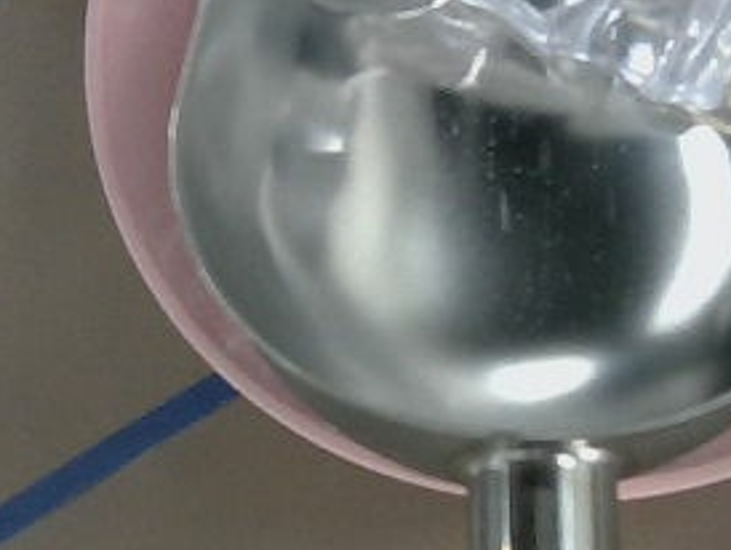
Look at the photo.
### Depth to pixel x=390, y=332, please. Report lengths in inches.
I'd say 5.6 in.

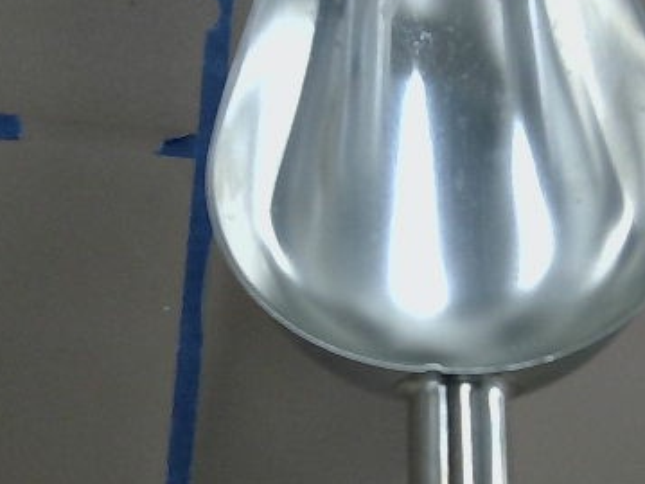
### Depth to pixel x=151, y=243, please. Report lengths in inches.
I'd say 13.2 in.

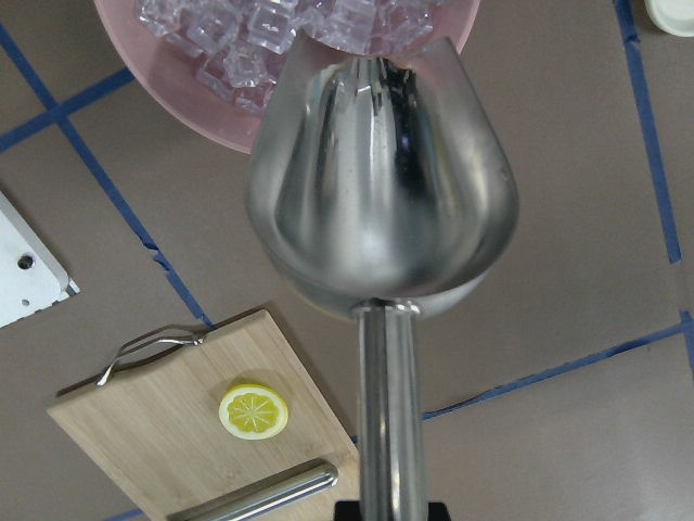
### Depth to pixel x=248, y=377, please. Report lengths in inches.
I'd say 18.2 in.

